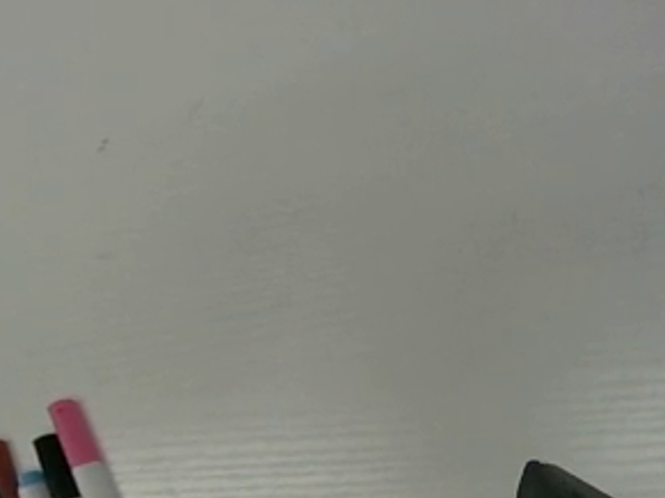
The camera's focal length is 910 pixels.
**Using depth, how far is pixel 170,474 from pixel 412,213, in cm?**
14.1 centimeters

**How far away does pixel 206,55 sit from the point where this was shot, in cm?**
40.0 centimeters

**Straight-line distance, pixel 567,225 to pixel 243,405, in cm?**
14.1 centimeters

